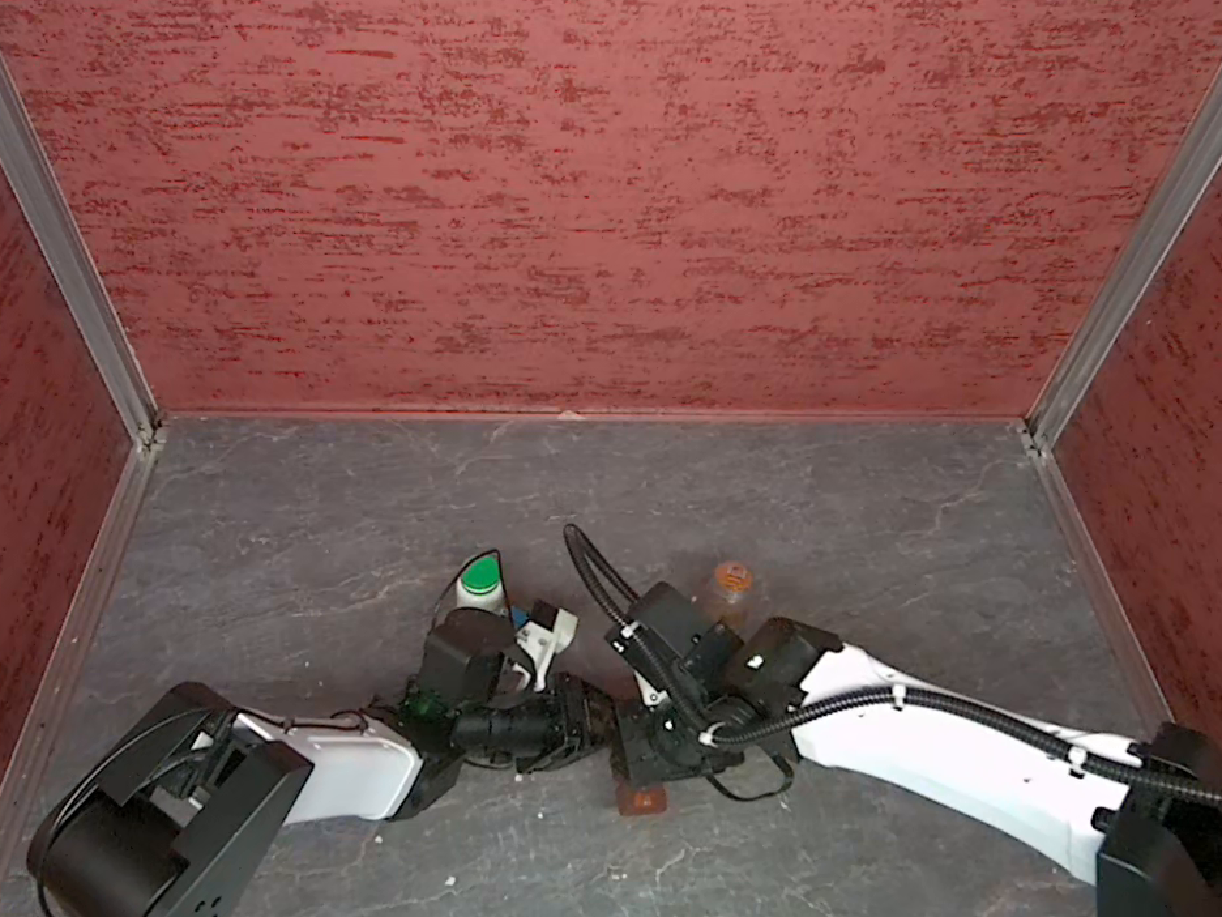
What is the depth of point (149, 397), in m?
1.257
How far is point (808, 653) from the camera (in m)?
0.599
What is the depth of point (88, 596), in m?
1.126
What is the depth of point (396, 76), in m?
0.908
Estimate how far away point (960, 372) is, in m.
1.210
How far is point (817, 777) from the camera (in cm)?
93.8
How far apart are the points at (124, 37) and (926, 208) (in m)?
0.829
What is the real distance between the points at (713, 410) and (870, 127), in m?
0.418
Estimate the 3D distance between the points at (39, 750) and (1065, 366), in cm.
127.0
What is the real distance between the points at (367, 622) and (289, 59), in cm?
57.6
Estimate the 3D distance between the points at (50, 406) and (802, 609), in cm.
87.3
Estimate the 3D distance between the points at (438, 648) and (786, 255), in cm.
62.7
